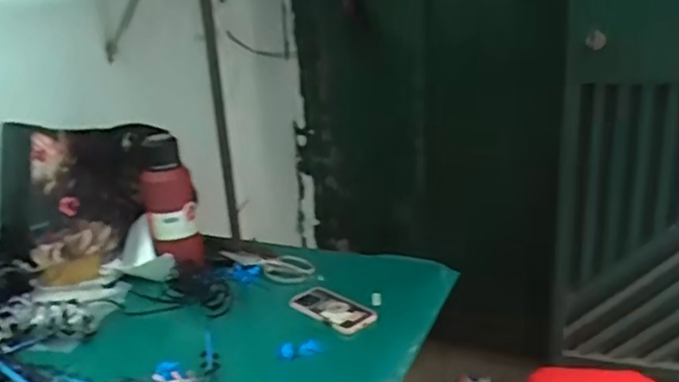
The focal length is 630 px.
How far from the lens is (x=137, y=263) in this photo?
1.246 m

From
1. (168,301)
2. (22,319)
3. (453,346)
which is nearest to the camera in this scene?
(22,319)

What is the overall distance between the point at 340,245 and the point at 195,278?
1078mm

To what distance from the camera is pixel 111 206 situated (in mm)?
1279

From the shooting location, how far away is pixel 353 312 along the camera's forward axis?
109.7cm

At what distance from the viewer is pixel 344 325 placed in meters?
1.076

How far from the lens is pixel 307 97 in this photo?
2.020m

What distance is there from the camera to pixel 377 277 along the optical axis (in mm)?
1226

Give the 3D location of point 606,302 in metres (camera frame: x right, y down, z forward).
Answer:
(0.710, 0.295, 1.667)

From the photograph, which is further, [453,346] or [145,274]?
[453,346]

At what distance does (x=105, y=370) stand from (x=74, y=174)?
0.382 m

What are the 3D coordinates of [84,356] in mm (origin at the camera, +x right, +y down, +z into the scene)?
(-441, 286, 1084)

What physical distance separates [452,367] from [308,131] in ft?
2.945

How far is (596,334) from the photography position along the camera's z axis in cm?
170.2

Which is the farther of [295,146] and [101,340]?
[295,146]

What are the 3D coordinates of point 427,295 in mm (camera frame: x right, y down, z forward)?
(171, 203, 1225)

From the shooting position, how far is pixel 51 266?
3.995 feet

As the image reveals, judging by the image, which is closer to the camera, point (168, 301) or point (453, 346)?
point (168, 301)

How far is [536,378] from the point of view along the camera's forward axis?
1.355 meters

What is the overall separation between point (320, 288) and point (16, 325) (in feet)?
1.735

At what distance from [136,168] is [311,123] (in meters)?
0.889

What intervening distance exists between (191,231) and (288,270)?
0.211 metres

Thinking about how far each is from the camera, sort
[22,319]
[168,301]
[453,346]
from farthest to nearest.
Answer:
[453,346]
[168,301]
[22,319]
